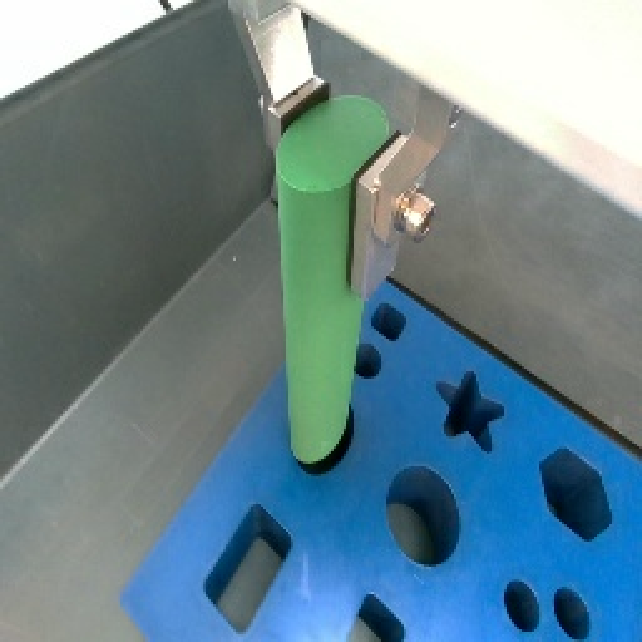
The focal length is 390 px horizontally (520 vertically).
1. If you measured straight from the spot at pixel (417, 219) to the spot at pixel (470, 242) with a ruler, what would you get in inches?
~10.0 in
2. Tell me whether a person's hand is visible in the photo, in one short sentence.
No, there is no person's hand visible in the photo.
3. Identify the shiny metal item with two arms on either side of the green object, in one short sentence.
It is a gripper with two metal fingers.
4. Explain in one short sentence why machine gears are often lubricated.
Lubrication reduces friction and wear between the gear teeth.
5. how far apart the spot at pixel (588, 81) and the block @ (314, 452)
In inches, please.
~6.9 in
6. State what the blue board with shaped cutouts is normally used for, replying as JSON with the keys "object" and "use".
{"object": "blue board with shaped cutouts", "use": "holding or sorting pieces that fit into its matching holes"}
